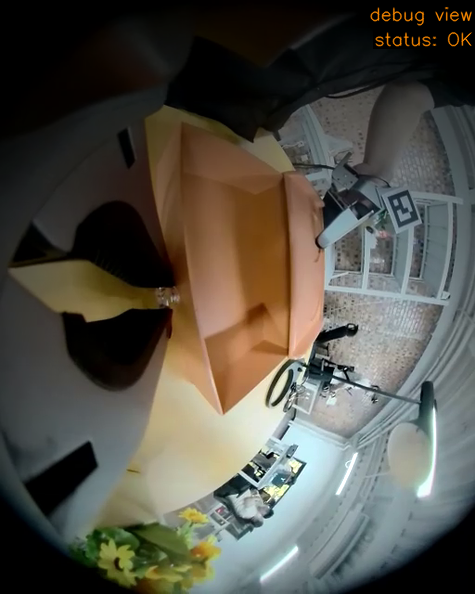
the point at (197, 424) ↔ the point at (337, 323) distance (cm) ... 248.6
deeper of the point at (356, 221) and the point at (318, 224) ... point at (318, 224)
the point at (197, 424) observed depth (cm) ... 17.3
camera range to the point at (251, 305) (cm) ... 22.0
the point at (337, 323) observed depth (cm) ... 199.7
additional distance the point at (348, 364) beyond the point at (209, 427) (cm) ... 189.7
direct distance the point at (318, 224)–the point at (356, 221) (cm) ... 6.8
